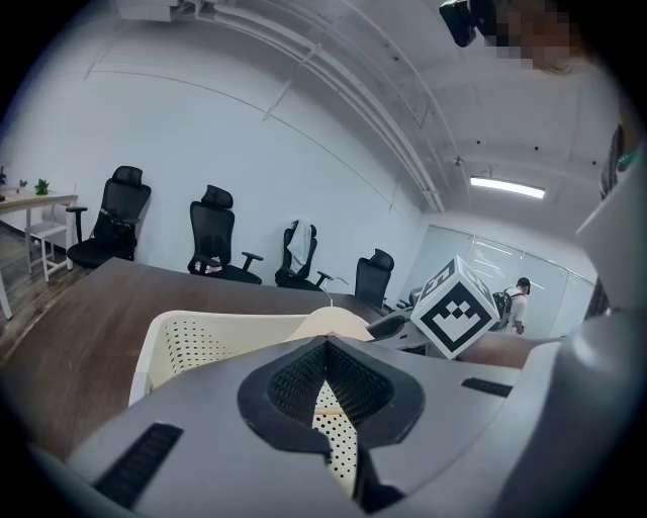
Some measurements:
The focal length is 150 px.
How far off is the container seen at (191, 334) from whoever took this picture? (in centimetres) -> 16
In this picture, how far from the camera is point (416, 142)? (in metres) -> 2.28
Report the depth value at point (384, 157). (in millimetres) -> 2324
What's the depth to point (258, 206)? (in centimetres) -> 161
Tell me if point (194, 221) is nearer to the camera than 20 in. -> no
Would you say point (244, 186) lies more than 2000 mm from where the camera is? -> no
